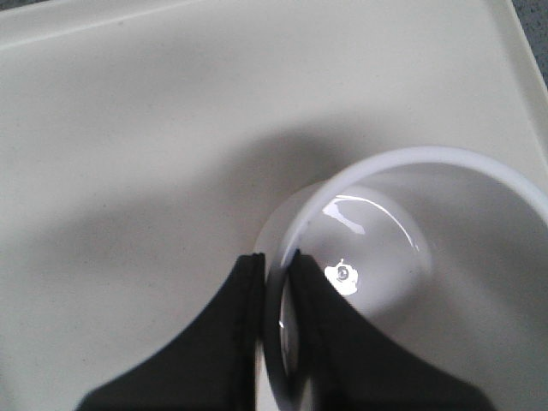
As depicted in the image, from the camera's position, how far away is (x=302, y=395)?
0.088m

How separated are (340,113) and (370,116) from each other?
0.053ft

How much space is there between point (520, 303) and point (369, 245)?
62mm

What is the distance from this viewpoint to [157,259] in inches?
7.19

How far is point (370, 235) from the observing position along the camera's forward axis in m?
0.187

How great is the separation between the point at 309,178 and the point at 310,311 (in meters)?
0.120

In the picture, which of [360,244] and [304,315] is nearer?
[304,315]

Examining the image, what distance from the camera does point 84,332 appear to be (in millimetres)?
173

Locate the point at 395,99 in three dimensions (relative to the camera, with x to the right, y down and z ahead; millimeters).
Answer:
(62, -45, 219)

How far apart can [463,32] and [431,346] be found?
0.549 feet

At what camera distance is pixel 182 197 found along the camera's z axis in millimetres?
188

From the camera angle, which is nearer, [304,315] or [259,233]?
[304,315]

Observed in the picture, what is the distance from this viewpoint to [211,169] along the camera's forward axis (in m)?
0.192

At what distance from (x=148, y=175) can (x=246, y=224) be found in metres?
0.049

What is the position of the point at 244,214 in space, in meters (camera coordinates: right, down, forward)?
(-0.014, 0.013, 0.194)

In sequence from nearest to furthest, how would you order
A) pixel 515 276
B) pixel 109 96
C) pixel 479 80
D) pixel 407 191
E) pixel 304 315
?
1. pixel 304 315
2. pixel 515 276
3. pixel 407 191
4. pixel 109 96
5. pixel 479 80

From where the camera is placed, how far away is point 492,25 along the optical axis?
0.776 ft

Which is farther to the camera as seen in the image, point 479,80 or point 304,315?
point 479,80

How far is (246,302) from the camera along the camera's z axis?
0.090m

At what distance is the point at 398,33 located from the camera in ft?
0.734

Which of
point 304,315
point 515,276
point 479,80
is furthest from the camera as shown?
point 479,80

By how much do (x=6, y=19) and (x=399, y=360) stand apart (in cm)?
19.2

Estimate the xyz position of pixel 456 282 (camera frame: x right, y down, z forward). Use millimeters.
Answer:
(72, 38, 167)
